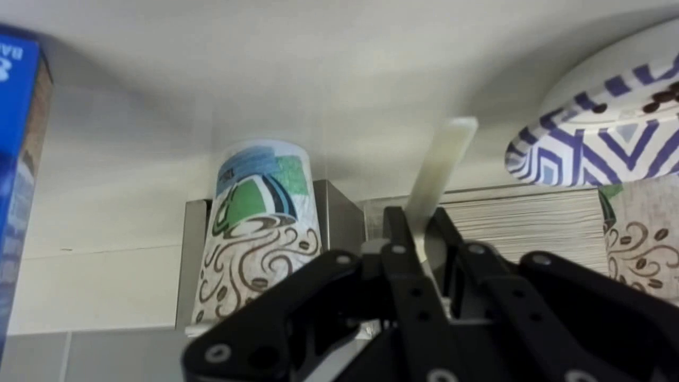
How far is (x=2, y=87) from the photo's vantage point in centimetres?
13.9

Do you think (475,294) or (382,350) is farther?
(475,294)

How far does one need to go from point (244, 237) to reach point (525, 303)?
0.525ft

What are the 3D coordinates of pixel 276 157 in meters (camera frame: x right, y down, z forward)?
(-0.042, -0.022, 0.246)

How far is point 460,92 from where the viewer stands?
0.21 m

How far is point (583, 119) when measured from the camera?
0.24 metres

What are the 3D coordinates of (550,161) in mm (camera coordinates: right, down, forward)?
(137, -21, 256)

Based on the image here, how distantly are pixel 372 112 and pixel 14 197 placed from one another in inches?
6.57

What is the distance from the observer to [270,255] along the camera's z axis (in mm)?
215

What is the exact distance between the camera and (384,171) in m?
0.32

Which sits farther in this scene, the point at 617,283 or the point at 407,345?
the point at 617,283

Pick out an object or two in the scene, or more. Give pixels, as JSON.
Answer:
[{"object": "pale spoon", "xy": [441, 159]}]

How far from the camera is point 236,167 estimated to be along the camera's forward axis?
243 millimetres

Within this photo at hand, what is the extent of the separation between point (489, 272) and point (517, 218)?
0.975 ft

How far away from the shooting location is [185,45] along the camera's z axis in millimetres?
168

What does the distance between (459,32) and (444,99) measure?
54mm

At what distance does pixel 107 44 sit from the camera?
16.6 cm

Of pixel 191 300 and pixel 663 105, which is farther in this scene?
pixel 191 300
